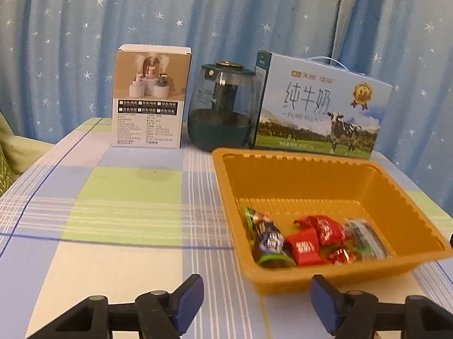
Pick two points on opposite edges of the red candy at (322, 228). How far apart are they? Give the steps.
Real size: about 5.3 cm
Edge pixels: (308, 216), (340, 243)
Size in pixels = sqrt((340 - 308)^2 + (243 - 216)^2) = 42 px
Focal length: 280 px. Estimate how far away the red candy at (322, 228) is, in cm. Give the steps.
Distance from the camera = focal length * real size / size in pixels = 280 * 5.3 / 42 = 35.3 cm
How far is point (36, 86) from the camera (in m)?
0.764
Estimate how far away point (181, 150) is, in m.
0.507
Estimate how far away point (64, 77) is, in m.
0.784
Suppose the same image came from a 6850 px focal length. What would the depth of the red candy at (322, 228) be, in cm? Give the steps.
Distance from the camera = focal length * real size / size in pixels = 6850 * 5.3 / 42 = 864.4 cm
